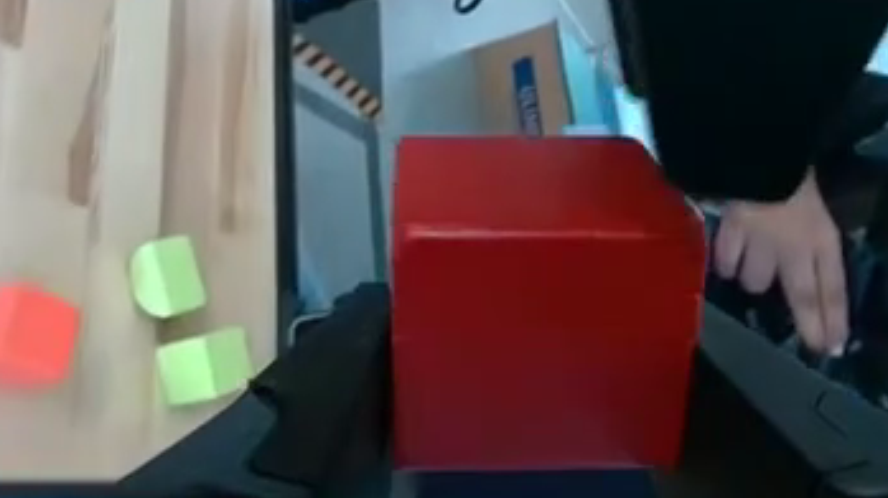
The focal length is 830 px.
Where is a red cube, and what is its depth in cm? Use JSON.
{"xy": [545, 303], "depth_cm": 8.2}
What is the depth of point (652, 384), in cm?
8.6
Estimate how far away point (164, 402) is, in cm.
39.5
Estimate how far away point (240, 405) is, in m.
0.07
